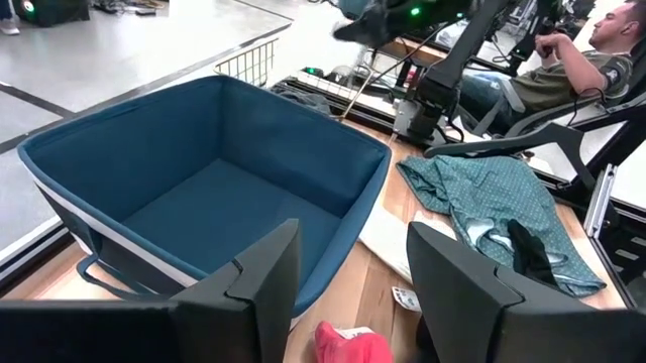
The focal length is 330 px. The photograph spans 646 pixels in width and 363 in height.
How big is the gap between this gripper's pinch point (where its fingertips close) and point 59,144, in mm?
325

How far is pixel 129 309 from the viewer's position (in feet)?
0.117

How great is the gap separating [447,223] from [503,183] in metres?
0.159

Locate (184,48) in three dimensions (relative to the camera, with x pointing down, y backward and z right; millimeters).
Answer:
(-1392, -3322, -1443)

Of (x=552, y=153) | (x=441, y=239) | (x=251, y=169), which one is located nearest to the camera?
(x=441, y=239)

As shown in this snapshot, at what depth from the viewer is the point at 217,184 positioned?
49.5 cm

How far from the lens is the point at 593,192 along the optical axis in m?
0.794

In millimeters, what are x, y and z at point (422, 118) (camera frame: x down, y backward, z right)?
(-151, -743, 221)

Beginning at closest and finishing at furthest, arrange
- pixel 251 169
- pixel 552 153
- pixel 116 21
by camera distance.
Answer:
1. pixel 251 169
2. pixel 552 153
3. pixel 116 21

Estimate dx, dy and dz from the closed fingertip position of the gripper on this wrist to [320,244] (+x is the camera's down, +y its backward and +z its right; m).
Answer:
(0.064, -0.345, -0.017)

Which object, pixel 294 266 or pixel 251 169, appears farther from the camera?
pixel 251 169

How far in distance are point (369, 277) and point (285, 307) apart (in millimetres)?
364

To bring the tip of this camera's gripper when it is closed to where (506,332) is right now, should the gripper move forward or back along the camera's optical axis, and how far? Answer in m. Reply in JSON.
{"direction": "back", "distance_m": 0.052}

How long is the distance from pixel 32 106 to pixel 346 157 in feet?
8.036

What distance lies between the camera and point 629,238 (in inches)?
33.60

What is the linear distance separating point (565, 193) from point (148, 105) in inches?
37.98

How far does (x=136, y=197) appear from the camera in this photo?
0.405m

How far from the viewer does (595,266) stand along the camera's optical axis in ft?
2.117

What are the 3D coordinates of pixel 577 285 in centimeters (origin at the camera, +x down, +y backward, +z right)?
(16.7, -53.4, 41.7)

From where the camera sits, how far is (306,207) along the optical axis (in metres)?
0.505

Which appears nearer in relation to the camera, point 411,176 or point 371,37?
point 371,37

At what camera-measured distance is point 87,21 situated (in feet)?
10.735

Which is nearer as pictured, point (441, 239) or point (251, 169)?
point (441, 239)

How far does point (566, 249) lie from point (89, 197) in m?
0.781

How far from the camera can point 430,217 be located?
1.872ft

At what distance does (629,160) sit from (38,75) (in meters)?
3.238

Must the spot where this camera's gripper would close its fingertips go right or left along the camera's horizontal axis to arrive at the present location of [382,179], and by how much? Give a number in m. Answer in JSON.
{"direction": "right", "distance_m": 0.055}
